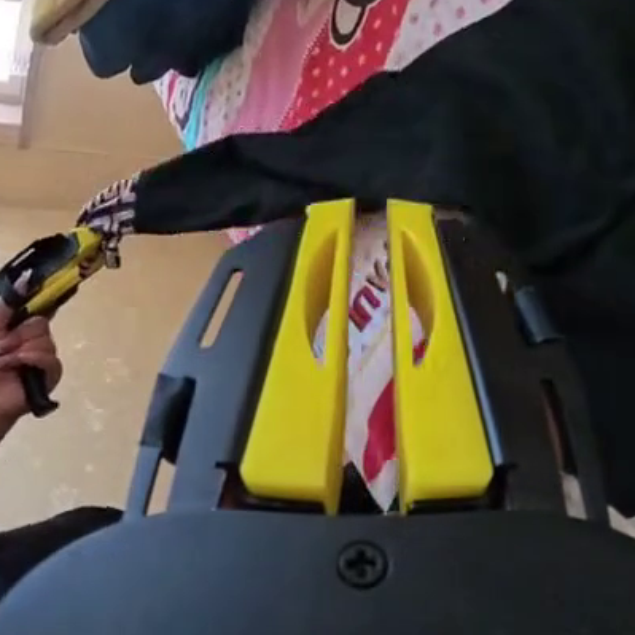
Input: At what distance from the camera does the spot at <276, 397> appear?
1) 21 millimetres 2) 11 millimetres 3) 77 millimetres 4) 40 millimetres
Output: 3
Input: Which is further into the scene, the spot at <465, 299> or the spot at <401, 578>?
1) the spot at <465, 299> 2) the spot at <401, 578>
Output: 1
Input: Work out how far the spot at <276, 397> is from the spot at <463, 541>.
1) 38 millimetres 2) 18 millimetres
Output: 1
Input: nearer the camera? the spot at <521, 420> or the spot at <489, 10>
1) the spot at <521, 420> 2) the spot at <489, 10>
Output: 1
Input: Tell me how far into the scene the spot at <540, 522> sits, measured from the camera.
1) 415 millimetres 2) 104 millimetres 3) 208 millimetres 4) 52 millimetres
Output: 4
